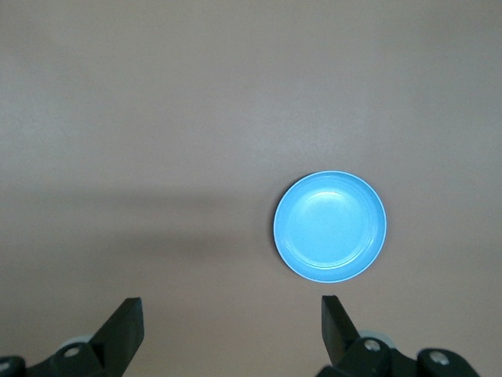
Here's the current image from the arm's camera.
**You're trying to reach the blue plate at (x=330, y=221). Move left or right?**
right

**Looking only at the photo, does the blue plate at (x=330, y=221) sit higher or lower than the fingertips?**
higher

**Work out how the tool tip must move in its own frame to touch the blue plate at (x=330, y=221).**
right 153 mm; down 41 mm; forward 375 mm

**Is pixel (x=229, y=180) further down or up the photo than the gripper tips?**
up

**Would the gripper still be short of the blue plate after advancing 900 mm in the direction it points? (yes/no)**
no

